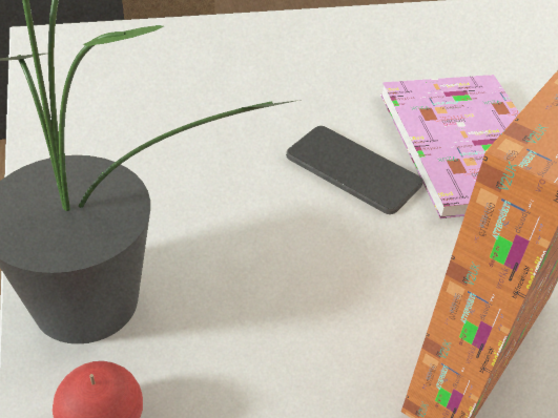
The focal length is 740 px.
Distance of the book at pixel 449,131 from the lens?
825 millimeters

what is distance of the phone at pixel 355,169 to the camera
786 millimeters

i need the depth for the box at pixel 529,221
406 millimeters

